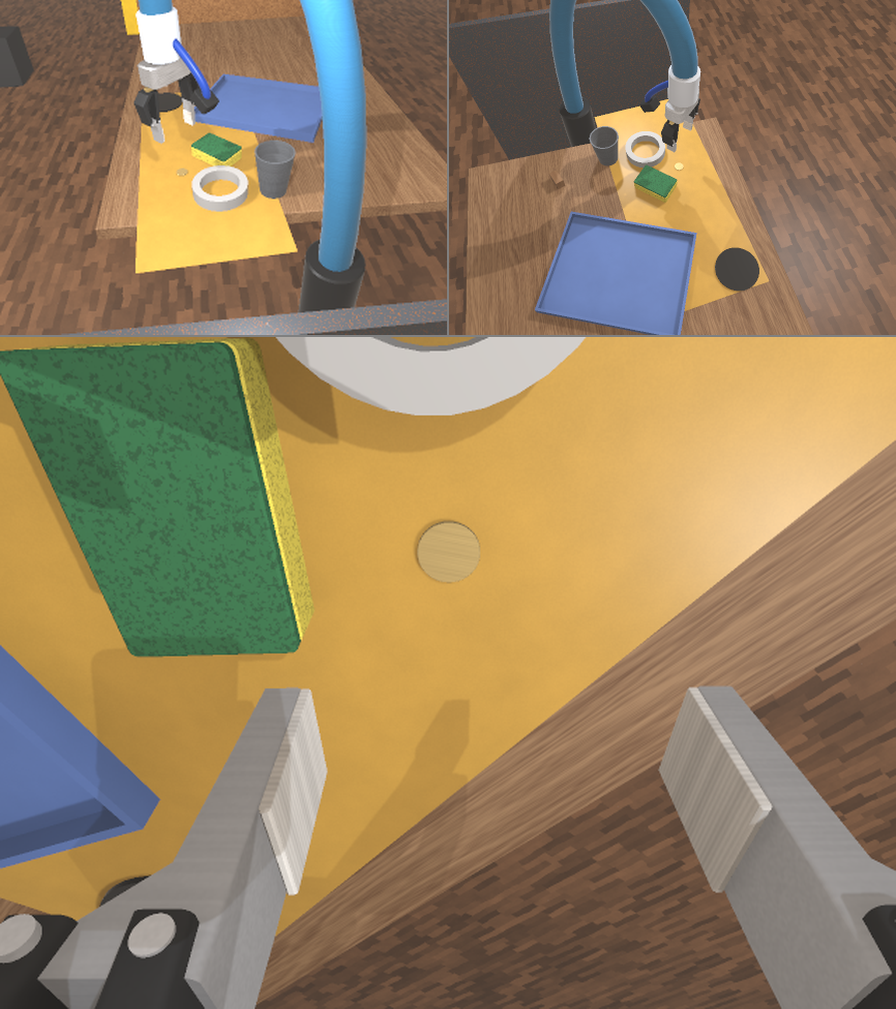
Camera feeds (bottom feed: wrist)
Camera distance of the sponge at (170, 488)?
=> 14.9 cm
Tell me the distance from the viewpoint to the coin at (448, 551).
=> 19.0 cm
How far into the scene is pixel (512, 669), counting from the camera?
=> 22.3 cm
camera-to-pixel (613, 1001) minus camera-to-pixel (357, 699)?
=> 169.5 cm
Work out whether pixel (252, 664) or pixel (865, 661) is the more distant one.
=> pixel (865, 661)
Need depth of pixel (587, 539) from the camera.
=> 18.9 cm
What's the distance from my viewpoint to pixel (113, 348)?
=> 13.0 cm
